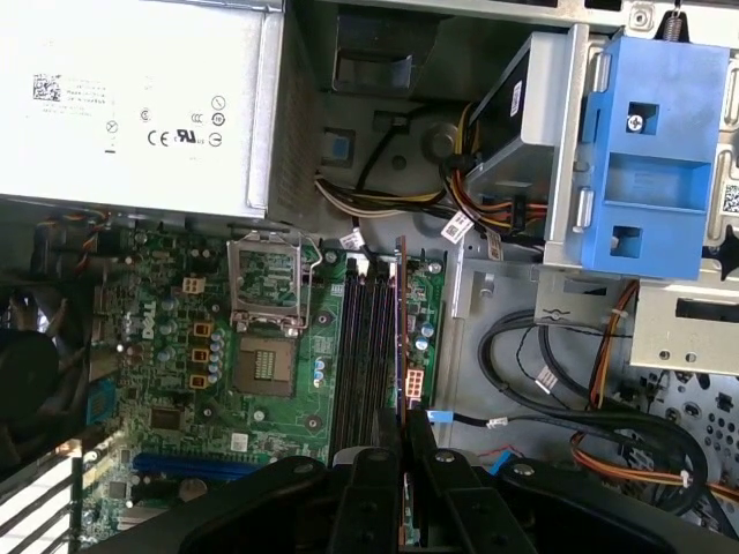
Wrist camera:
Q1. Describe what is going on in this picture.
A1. The photo looks down into an open Dell desktop computer, with a power supply at the upper left, a circuit board below it and bundles of cables on the right. A black gripper reaches in from the bottom edge, with a thin upright board between its fingers next to the memory slots.

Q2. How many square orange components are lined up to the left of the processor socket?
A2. Three

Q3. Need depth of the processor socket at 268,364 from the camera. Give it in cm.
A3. 32.1

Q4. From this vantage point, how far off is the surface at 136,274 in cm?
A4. 31.7

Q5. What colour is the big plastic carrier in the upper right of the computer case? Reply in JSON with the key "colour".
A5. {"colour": "blue"}

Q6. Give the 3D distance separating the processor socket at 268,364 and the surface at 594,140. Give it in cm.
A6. 24.4

